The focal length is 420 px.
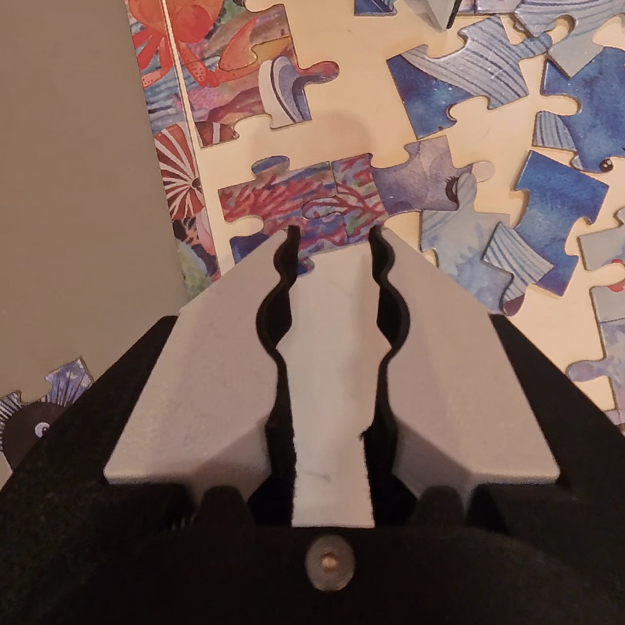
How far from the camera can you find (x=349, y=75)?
15.9 centimetres

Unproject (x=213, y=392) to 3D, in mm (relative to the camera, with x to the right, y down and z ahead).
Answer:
(-17, 14, 78)

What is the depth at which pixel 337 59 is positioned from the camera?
0.522 feet

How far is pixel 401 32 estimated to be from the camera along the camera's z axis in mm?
155

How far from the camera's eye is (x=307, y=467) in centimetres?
17.8

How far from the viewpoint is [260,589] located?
51 millimetres

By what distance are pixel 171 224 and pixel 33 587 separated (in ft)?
0.455

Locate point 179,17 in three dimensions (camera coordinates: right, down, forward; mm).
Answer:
(-54, -121, 163)

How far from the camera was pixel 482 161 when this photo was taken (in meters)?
0.158

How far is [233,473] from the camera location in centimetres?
7.0

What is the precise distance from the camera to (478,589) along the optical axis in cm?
5.0

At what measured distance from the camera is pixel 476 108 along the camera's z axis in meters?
0.156

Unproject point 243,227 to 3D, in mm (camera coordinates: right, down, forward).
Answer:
(-27, -36, 170)
